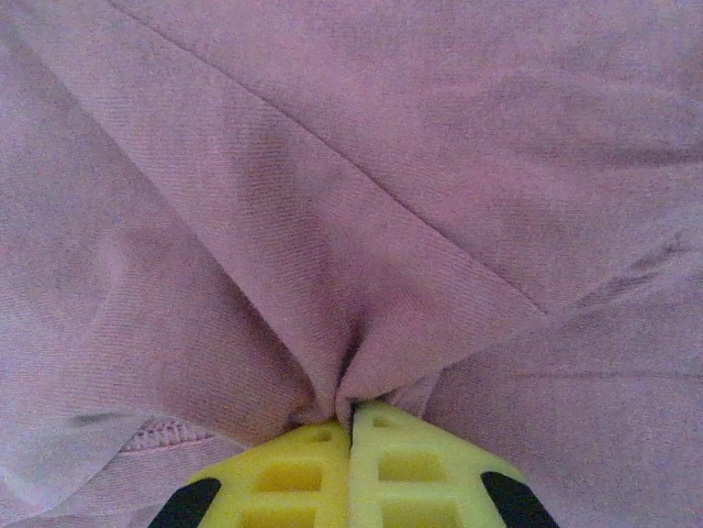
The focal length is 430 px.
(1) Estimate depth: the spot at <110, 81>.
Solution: 88 mm
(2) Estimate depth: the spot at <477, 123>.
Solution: 81 mm
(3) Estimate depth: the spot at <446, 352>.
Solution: 83 mm
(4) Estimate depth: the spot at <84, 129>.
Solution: 99 mm
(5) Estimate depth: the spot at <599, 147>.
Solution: 79 mm
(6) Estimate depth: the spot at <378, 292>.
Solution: 87 mm
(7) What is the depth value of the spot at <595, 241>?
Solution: 78 mm
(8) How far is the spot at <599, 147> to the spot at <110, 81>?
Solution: 97 mm
